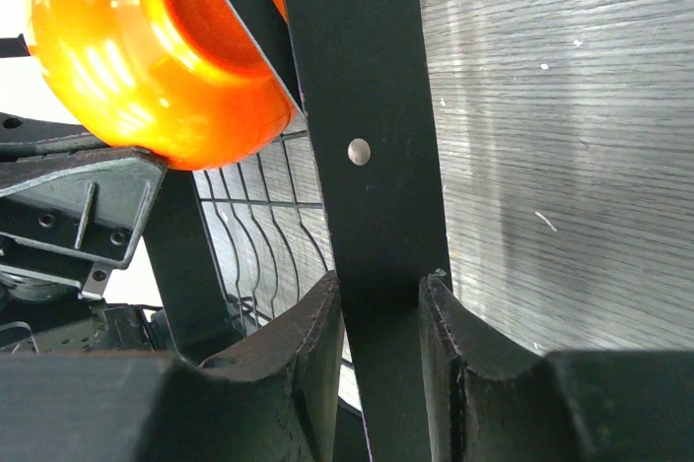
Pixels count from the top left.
<question>How far are the pincers' tips from the glossy orange bowl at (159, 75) in cm?</question>
<answer>11</answer>
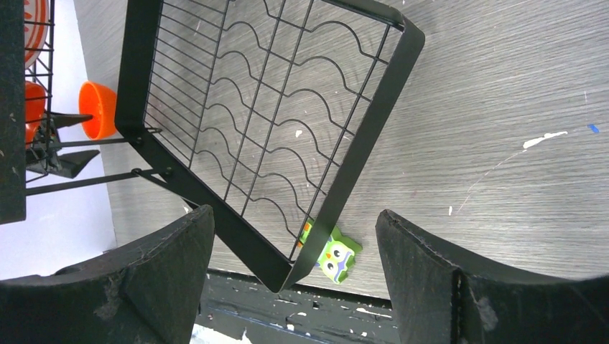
<question>How far are the pincers' tips from the green owl in cm?</question>
<answer>21</answer>
